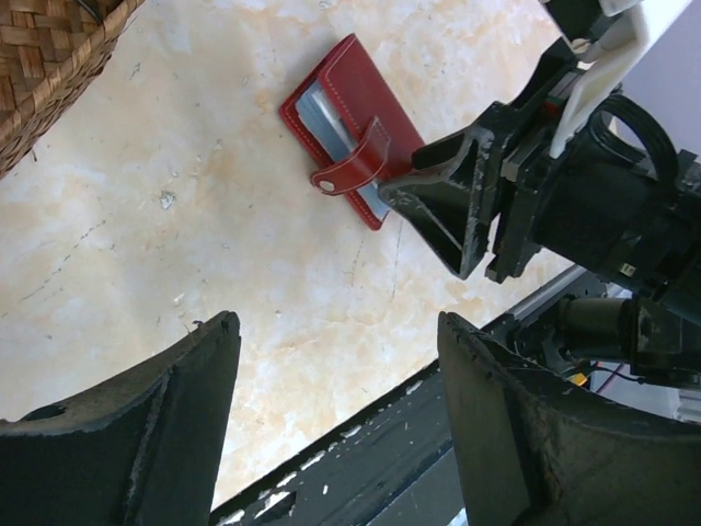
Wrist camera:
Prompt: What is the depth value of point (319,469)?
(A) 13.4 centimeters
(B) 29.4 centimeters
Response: (B) 29.4 centimeters

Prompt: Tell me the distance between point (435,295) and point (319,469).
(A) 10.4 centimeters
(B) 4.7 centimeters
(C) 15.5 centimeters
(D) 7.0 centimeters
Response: (C) 15.5 centimeters

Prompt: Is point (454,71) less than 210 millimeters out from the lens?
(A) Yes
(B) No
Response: (B) No

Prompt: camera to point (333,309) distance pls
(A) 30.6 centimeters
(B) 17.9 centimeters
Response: (A) 30.6 centimeters

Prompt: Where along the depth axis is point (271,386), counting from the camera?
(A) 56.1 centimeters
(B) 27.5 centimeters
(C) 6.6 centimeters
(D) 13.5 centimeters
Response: (B) 27.5 centimeters

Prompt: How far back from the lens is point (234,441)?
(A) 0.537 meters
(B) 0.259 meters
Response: (B) 0.259 meters

